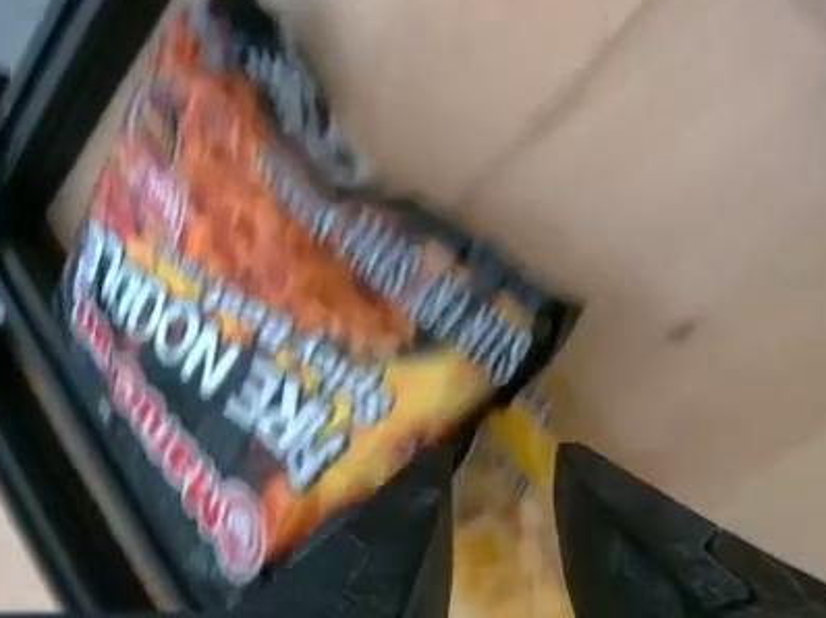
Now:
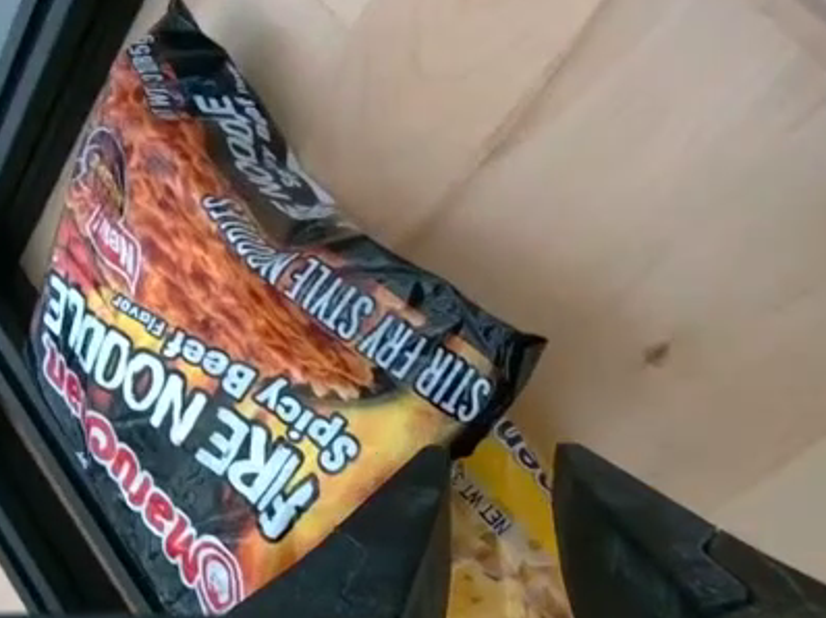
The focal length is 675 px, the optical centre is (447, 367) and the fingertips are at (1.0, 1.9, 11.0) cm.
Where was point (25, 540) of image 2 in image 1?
[36, 488]
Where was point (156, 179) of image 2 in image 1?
[211, 131]
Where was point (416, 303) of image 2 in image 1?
[462, 262]
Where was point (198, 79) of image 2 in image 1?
[251, 43]
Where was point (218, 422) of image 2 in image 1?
[252, 372]
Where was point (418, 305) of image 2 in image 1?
[464, 264]
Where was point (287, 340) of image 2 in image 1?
[330, 292]
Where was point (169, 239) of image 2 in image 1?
[217, 191]
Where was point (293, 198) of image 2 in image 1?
[338, 161]
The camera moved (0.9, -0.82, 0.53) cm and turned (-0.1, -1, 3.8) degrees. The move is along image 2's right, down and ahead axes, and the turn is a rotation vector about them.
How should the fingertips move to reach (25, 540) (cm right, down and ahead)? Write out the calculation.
Same point in image 1: (36, 488)
Lens distortion: small
Without the rotation = (36, 488) rotated by (0.1, 1, -3.8) degrees = (61, 512)
Shift in x = 61 − 25 = 36 px
Pixels from centre = 61 − 447 = -386 px
Depth = (focal length × move right − pixels from centre × move ahead) / shift = (675 × 0.9 − (-386) × 0.53) / 36 = (607.5 − (-204.58)) / 36 = 812.08 / 36 = 22.6 cm
Right of the camera ≈ -14.3 cm
Down from the camera ≈ 5.9 cm
Offset = (right, down, depth) − fingertips = (-14.3, 5.9, 22.6) − (1.0, 1.9, 11.0) = (-15.3, 4.0, 11.6) cm
Between the fingers? no
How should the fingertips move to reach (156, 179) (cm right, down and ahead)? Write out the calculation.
Same point in image 1: (211, 131)
Lens distortion: small
Without the rotation = (211, 131) rotated by (0.1, 1, -3.8) degrees = (209, 147)
Shift in x = 209 − 156 = 53 px
Pixels from centre = 209 − 447 = -238 px
Depth = (focal length × move right − pixels from centre × move ahead) / shift = (675 × 0.9 − (-238) × 0.53) / 53 = (607.5 − (-126.14)) / 53 = 733.64 / 53 = 13.8 cm
Right of the camera = (x − centre x) × depth / focal length = (156 − 447) × 13.8 / 675 = -5.9 cm
Down from the camera = (y − centre y) × depth / focal length = (179 − 367) × 13.8 / 675 = -3.8 cm
Offset = (right, down, depth) − fingertips = (-5.9, -3.8, 13.8) − (1.0, 1.9, 11.0) = (-6.9, -5.7, 2.8) cm
Between the fingers? no
